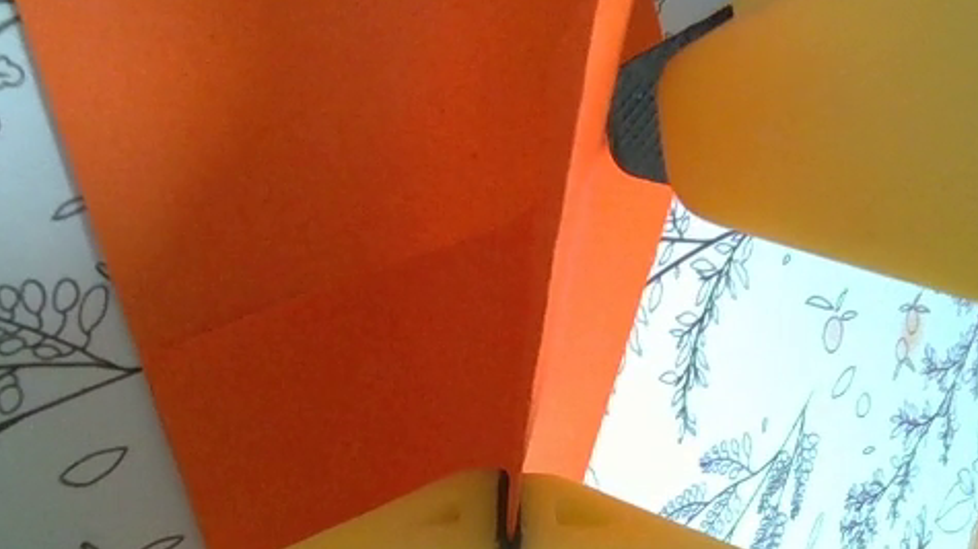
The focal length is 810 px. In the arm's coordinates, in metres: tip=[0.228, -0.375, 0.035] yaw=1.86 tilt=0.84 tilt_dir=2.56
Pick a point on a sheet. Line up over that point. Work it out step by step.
Sheet: at (342, 75)
Spot straight below the gripper: (425, 480)
Error right in the picture ≈ -0.013 m
Error up in the picture ≈ 0.053 m
Picture right, in the arm's axes = (cos(yaw), sin(yaw)) = (cos(1.86), sin(1.86)) = (-0.285, 0.958)
Picture up, in the arm's axes = (-sin(yaw), cos(yaw)) = (-0.958, -0.285)
Move = error right * picture right + error up * picture up = -0.013 * (-0.285, 0.958) + 0.053 * (-0.958, -0.285) = (-0.047, -0.028) m
Target = tip + move = (0.228, -0.375) + (-0.047, -0.028) = (0.181, -0.403) m
Distance to move = sqrt((-0.047)^2 + (-0.028)^2) = 0.055 m
Lined up to begin with (within 0.02 m)? 0.055 >= 0.02, so no
